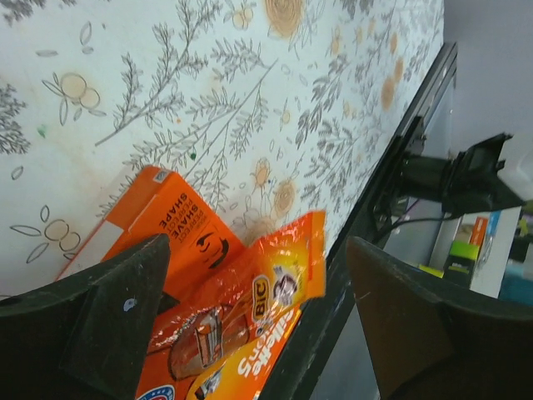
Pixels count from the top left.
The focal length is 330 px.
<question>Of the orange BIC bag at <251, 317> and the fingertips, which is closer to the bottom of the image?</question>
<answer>the orange BIC bag at <251, 317></answer>
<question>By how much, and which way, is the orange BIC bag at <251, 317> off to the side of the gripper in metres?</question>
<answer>0.004 m left</answer>
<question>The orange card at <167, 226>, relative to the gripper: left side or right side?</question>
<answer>left</answer>
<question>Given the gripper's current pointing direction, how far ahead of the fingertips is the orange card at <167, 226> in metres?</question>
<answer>0.008 m</answer>
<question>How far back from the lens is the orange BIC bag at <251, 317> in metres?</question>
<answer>0.187 m</answer>
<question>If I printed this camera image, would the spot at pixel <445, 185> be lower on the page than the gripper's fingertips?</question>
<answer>no</answer>
